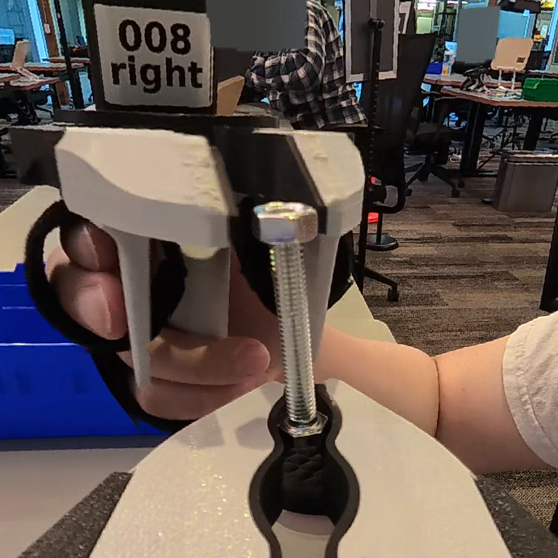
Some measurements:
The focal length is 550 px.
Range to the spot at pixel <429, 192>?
4.853 metres
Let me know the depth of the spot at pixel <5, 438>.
0.507 metres
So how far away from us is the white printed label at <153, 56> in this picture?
0.223 metres
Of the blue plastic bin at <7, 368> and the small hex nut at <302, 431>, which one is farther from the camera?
the blue plastic bin
